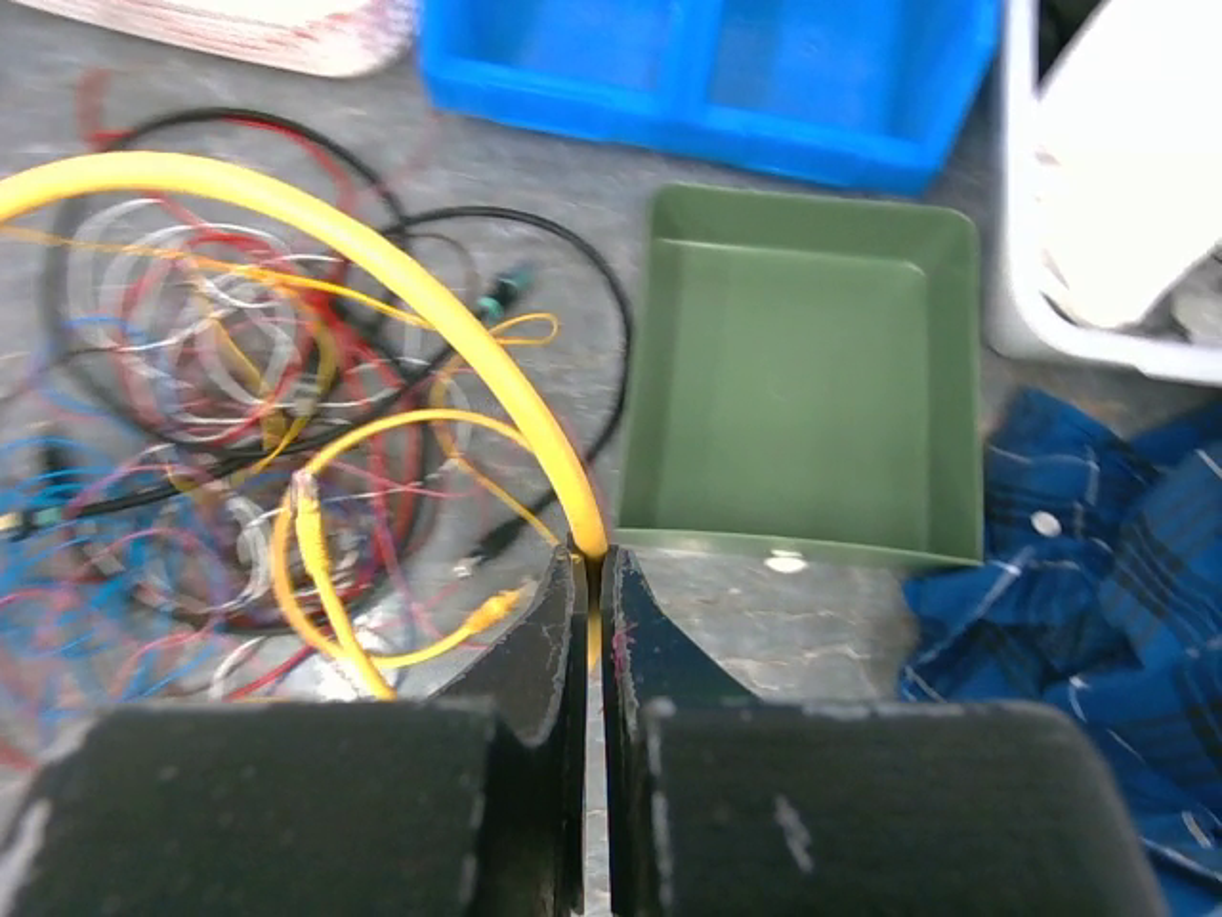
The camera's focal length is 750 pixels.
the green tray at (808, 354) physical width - 19 cm
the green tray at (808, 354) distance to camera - 45 cm
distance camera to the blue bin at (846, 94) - 49 cm
